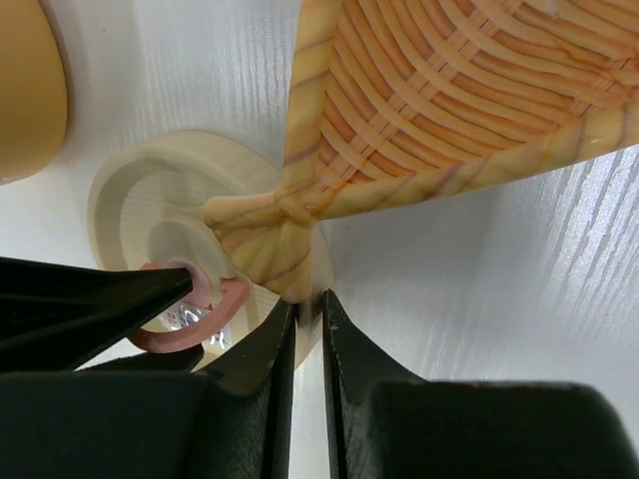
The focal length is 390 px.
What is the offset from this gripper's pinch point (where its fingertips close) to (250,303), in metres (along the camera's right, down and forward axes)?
(-0.024, 0.004, 0.008)

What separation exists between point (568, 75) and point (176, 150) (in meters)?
0.117

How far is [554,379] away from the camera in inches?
5.16

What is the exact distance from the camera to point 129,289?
13.9 centimetres

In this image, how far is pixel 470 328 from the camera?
0.137 metres

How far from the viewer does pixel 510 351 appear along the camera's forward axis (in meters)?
0.134

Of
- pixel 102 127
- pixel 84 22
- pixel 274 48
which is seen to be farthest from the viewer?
pixel 102 127

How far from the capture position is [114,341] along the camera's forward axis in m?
0.122

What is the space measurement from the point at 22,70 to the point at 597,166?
0.642 ft

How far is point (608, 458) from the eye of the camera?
0.030 m

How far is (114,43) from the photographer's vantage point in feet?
0.490

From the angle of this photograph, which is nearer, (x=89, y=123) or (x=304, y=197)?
(x=304, y=197)

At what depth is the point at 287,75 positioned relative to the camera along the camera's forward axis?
4.96 inches

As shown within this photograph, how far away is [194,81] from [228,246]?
0.082m

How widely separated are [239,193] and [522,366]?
114 mm

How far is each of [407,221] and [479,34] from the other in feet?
0.192

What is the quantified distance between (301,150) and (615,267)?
0.312ft

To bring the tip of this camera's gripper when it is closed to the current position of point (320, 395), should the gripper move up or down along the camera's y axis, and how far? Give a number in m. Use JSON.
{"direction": "down", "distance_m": 0.053}

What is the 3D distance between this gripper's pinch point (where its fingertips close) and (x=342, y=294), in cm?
1.4

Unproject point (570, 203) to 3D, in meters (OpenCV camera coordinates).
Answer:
(0.069, -0.011, 0.107)

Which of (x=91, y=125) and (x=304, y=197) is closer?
(x=304, y=197)

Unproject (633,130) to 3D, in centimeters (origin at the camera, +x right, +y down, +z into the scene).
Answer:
(5.4, -1.9, 6.6)

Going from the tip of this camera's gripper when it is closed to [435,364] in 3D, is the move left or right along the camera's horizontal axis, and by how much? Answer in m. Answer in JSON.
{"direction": "right", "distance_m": 0.048}

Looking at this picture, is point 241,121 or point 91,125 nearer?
point 241,121

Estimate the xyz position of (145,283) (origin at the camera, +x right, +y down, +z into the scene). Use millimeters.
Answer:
(-64, 15, 143)

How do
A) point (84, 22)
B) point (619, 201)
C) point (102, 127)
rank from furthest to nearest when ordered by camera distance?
point (102, 127) → point (84, 22) → point (619, 201)

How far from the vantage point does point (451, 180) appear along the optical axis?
77 millimetres
